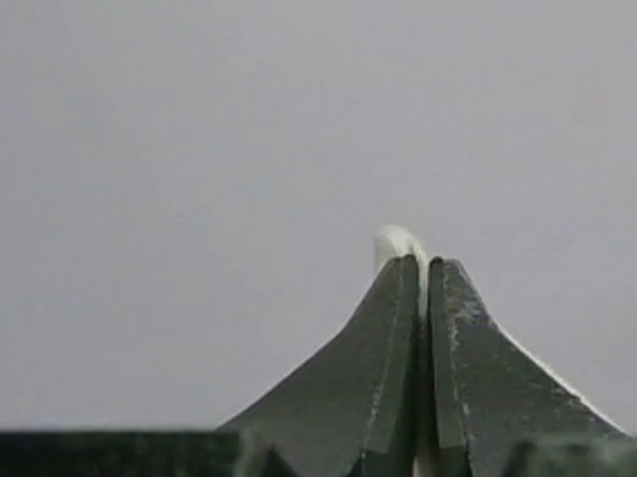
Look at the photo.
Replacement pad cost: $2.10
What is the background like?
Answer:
Plain pale greyish lilac
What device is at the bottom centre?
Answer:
Gripper
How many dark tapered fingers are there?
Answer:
Two
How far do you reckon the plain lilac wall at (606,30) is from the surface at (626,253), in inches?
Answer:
5.2 inches
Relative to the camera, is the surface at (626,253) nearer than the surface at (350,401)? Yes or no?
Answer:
No
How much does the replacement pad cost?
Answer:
The replacement pad costs $2.10.
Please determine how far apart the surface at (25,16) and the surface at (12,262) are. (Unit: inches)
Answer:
4.9 inches
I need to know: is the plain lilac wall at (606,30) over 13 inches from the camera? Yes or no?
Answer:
Yes
